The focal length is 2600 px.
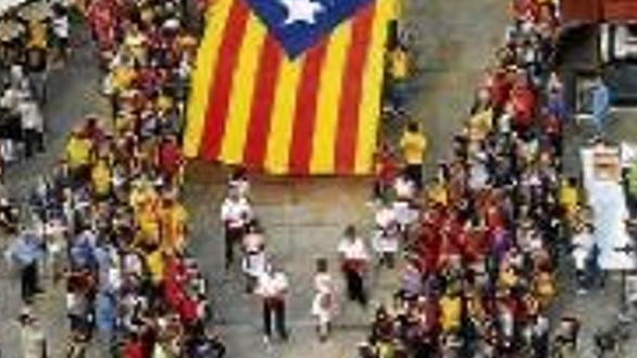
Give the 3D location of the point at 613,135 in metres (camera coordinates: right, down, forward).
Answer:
(4.53, -0.67, 39.96)

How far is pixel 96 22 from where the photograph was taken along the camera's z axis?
40712mm

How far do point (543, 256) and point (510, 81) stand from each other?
4126mm

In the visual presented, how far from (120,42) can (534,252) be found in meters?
8.52

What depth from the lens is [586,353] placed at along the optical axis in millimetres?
35732

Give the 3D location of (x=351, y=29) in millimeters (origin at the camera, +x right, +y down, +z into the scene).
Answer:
(494, -2257, 39407)

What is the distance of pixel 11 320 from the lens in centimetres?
3659

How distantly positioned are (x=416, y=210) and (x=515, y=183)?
4.92 feet

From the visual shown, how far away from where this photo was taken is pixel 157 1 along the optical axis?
4066 cm

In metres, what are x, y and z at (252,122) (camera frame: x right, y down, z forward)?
(-0.98, -0.84, 38.42)

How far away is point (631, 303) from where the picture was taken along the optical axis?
119ft

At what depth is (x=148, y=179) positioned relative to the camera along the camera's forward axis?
37060mm

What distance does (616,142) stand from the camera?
39.8 meters

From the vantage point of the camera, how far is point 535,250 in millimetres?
35123

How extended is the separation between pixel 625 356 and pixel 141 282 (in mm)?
6747

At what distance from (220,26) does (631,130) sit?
21.3 feet

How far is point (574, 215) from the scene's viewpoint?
36567 millimetres

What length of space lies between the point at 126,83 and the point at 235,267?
3385mm
